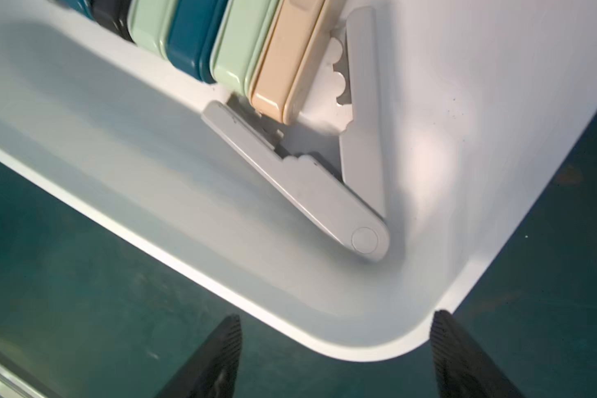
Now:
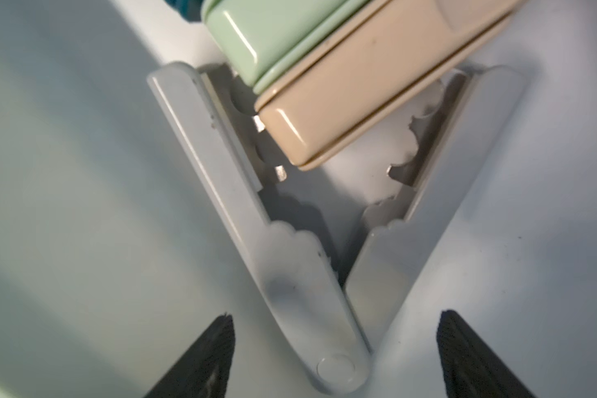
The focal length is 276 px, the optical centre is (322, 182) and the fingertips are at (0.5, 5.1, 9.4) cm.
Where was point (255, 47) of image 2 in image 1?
[236, 74]
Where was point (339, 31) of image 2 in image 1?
[264, 44]
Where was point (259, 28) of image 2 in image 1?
[233, 64]
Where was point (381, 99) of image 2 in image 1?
[297, 60]
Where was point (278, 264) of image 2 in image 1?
[297, 182]
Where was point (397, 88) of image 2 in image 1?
[300, 51]
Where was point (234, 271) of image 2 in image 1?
[284, 212]
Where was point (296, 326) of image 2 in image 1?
[325, 218]
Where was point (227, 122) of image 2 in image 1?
[241, 119]
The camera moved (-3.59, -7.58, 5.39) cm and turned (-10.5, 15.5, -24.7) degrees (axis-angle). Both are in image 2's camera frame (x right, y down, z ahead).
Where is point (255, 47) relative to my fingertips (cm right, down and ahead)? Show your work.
In image 1: (236, 74)
Lens distortion: small
Corrected for the turn = (236, 74) rotated by (10.5, -15.5, 24.7) degrees = (213, -57)
Parallax in y = -57 - 47 = -104 px
Pixels from centre = -57 - 182 = -239 px
Depth = (focal length * move down - pixels from centre * move ahead) / parallax = (276 * (-7.58) - (-239) * 5.39) / (-104) = (-2092.08 - (-1288.21)) / (-104) = -803.87 / (-104) = 7.7 cm
Right of the camera: about -1.9 cm
Down from the camera: about -3.5 cm
Offset = (right, down, depth) - fingertips = (-1.9, -3.5, 7.7) - (0.5, 5.1, 9.4) = (-2.4, -8.6, -1.7) cm
Between the fingers? no
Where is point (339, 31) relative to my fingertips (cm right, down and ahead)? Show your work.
In image 1: (264, 44)
Lens distortion: small
Corrected for the turn = (264, 44) rotated by (10.5, -15.5, 24.7) degrees = (260, -71)
Parallax in y = -71 - 31 = -102 px
Pixels from centre = -71 - 182 = -253 px
Depth = (focal length * move down - pixels from centre * move ahead) / parallax = (276 * (-7.58) - (-253) * 5.39) / (-102) = (-2092.08 - (-1363.67)) / (-102) = -728.41 / (-102) = 7.1 cm
Right of the camera: about 0.4 cm
Down from the camera: about -3.7 cm
Offset = (right, down, depth) - fingertips = (0.4, -3.7, 7.1) - (0.5, 5.1, 9.4) = (-0.1, -8.8, -2.3) cm
Between the fingers? no
